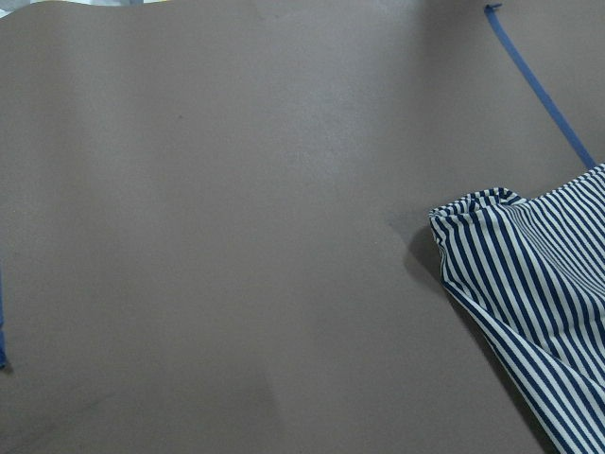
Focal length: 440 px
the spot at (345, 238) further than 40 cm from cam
No.

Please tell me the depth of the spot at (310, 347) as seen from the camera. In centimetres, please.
24.2 cm.

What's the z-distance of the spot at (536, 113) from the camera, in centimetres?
33.5 cm.

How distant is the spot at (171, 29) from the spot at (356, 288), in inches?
9.5 in.

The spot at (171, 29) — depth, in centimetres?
33.4 cm.

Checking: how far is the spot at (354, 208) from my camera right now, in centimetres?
28.3 cm.

